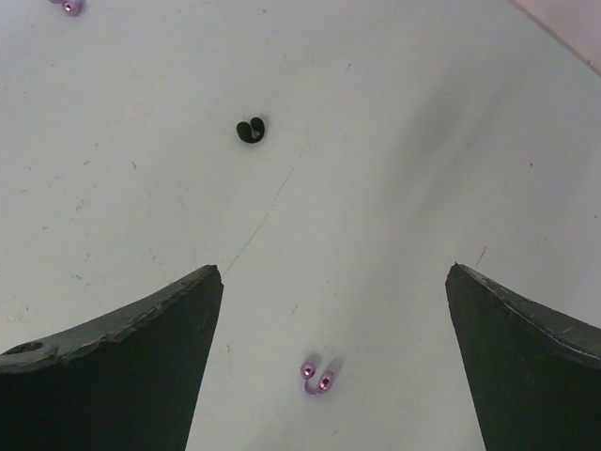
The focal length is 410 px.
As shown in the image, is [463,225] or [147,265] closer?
[147,265]

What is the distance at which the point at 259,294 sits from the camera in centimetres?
35.0

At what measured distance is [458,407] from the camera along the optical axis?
0.348 metres

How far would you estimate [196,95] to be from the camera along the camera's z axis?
39.0 cm

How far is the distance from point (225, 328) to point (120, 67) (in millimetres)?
257

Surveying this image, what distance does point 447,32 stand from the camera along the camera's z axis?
1.510ft

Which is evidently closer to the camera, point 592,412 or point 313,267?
point 592,412

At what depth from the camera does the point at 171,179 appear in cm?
36.5

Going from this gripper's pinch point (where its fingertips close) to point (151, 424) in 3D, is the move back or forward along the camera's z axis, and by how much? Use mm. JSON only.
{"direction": "back", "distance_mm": 52}

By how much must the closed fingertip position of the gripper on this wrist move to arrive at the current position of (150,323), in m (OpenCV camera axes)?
(-0.046, 0.005, -0.054)

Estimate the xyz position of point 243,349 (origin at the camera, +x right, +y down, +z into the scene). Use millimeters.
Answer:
(-46, 102, 336)

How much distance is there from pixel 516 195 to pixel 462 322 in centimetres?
34.5

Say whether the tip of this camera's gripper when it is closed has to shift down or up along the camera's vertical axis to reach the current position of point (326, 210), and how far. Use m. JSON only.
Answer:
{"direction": "up", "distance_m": 0.031}

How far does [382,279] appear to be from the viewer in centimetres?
36.9

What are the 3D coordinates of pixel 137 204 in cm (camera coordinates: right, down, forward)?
(-13.7, -1.8, 35.5)

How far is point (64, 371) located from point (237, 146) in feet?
1.087

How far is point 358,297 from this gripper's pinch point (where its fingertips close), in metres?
0.222

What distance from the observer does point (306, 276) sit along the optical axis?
36.0 cm

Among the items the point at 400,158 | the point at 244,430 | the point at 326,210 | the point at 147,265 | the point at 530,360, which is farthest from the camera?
the point at 400,158

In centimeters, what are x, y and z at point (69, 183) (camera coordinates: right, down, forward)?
(-19.2, -3.5, 35.2)

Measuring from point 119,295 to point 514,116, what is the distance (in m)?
0.443

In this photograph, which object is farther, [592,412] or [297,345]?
[297,345]

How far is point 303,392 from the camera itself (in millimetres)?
334

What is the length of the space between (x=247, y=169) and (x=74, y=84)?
16.9 centimetres

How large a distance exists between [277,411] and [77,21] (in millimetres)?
393

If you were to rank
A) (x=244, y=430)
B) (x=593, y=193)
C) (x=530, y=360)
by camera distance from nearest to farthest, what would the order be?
1. (x=530, y=360)
2. (x=244, y=430)
3. (x=593, y=193)

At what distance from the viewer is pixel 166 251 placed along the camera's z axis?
13.72 inches
